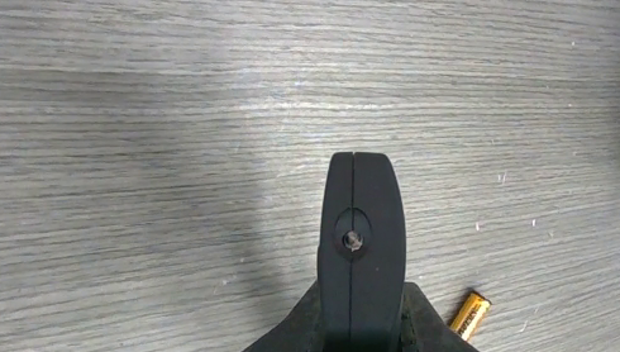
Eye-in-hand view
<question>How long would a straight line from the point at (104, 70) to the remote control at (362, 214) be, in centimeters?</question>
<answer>Approximately 9.4 cm.</answer>
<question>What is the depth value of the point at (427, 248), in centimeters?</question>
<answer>Its depth is about 21.3 cm.</answer>
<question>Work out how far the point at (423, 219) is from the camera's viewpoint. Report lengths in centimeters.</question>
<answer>Depth: 20.9 cm.</answer>
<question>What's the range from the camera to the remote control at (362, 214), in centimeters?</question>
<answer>8.7 cm from the camera.</answer>
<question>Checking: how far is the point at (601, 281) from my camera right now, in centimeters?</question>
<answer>Maybe 27.4 cm.</answer>
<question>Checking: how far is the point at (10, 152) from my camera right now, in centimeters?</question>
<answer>That's 14.5 cm.</answer>
